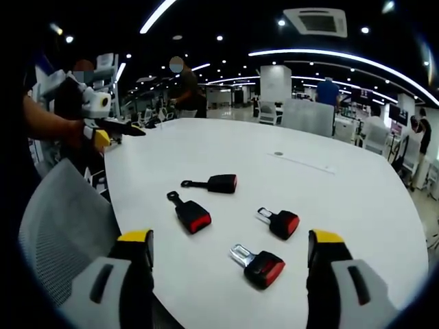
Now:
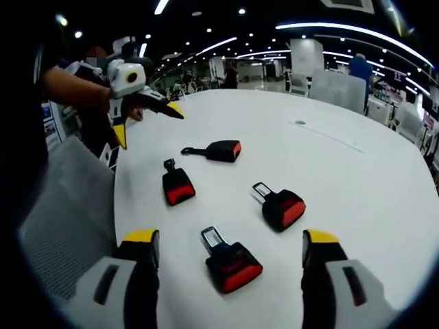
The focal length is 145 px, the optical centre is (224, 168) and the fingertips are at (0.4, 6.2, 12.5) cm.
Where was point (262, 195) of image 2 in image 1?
[266, 216]
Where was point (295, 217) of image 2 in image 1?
[294, 229]
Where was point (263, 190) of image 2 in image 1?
[266, 213]
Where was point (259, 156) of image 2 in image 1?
[253, 186]
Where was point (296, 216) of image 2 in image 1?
[294, 228]
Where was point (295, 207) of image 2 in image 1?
[294, 221]
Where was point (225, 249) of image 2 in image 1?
[254, 257]
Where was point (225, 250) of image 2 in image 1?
[255, 258]
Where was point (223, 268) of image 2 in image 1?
[260, 270]
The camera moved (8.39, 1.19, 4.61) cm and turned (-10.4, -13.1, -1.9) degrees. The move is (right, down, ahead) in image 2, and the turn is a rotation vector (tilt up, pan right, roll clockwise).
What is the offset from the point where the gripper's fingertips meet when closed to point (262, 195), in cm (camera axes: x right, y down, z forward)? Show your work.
Match in image 1: (266, 216)
Lens distortion: small
Without the rotation = (266, 216) rotated by (10.4, 13.1, 1.9) degrees = (301, 193)
Disparity in x = 301 - 262 = 39 px
Pixels from centre = 301 - 224 = 77 px
Depth = (focal length * move right - pixels from centre * move ahead) / disparity = (145 * 8.39 - 77 * 4.61) / 39 = (1216.55 - 354.97) / 39 = 861.58 / 39 = 22.1 cm
Right of the camera: about 6.0 cm
Down from the camera: about 4.2 cm
From the fingertips = (right, down, depth) - fingertips = (6.0, 4.2, 22.1) - (0.4, 6.2, 12.5) = (5.6, -2.0, 9.6) cm
Is that point where the fingertips would close? no
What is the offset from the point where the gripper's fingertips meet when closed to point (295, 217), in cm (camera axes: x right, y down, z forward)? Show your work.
Match in image 1: (294, 229)
Lens distortion: too large to triangulate
Depth: about 16.4 cm
Right of the camera: about 9.3 cm
Down from the camera: about 6.4 cm
From the fingertips = (right, down, depth) - fingertips = (9.3, 6.4, 16.4) - (0.4, 6.2, 12.5) = (8.9, 0.2, 3.9) cm
Is that point where the fingertips would close? no
